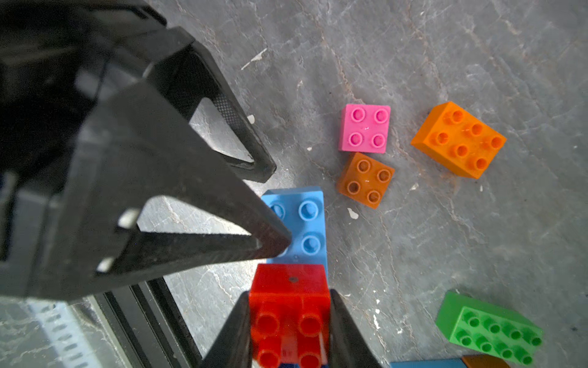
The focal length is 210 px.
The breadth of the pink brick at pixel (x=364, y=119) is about 3.4cm.
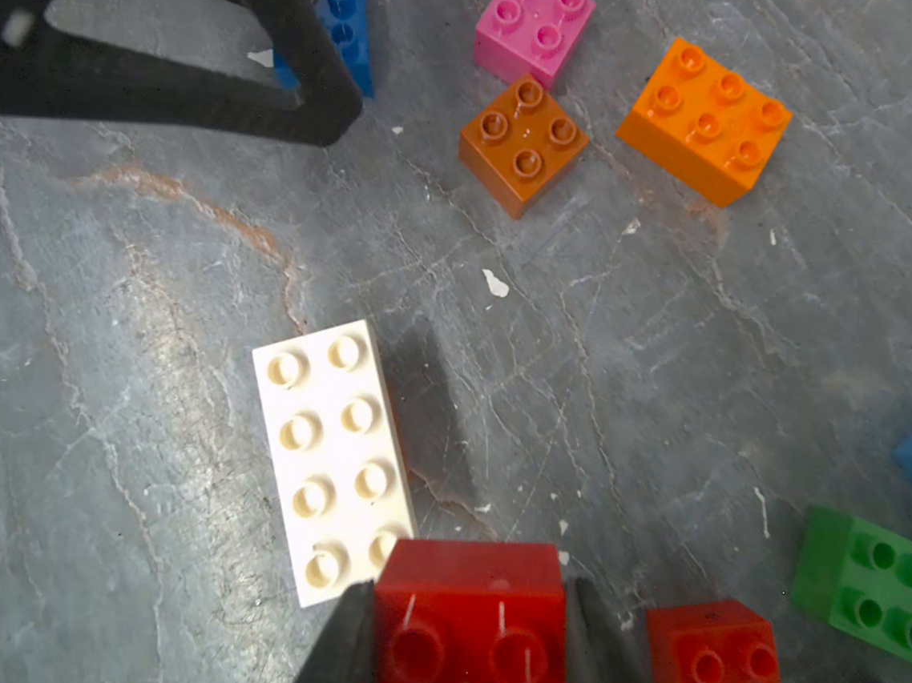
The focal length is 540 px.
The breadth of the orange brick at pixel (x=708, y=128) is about 4.7cm.
